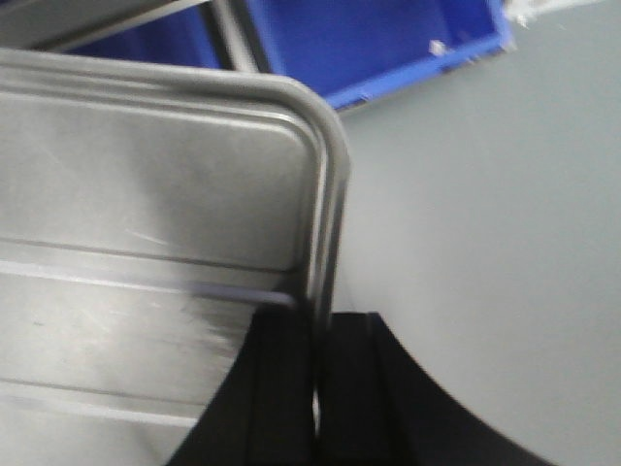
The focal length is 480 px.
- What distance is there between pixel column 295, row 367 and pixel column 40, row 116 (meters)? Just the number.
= 0.083
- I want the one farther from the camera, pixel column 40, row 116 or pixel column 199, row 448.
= pixel column 40, row 116
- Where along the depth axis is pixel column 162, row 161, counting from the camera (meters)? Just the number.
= 0.114
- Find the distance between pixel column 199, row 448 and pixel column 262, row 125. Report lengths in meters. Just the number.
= 0.067
